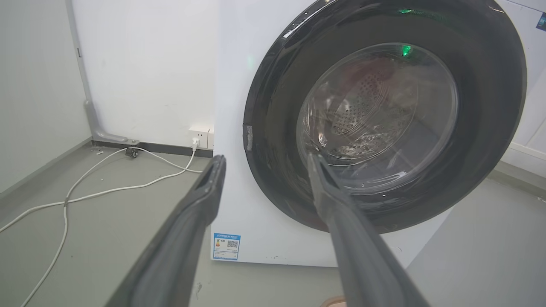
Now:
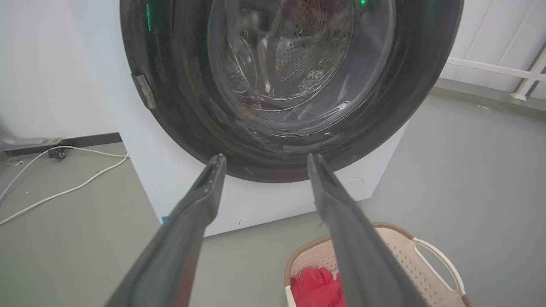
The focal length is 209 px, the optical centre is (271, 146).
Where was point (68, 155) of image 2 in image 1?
[139, 156]
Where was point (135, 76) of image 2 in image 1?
[245, 125]
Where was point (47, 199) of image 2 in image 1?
[116, 189]
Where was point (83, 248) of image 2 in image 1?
[135, 241]
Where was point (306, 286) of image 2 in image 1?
out of view
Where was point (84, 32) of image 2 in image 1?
[219, 88]
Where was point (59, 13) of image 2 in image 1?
[173, 49]
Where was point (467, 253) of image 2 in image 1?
out of view
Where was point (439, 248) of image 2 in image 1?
out of view
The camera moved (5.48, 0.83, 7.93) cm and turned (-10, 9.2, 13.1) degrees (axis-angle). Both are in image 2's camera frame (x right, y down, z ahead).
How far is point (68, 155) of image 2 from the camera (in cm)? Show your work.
Same point in image 1: (139, 156)
Lens distortion: too large to triangulate
Depth by eye ≈ 89.9 cm
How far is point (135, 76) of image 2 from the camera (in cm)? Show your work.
Same point in image 1: (245, 125)
Lens distortion: small
With the camera's turn undone = (245, 125) rotated by (10, -9.2, -13.1) degrees = (200, 97)
Disparity in x = 200 - 135 = 65 px
Pixels from centre = 200 - 271 = -71 px
Depth = (focal length * move right - pixels from centre * move ahead) / disparity = (209 * 5.48 - (-71) * 7.93) / 65 = (1145.32 - (-563.03)) / 65 = 1708.35 / 65 = 26.3 cm
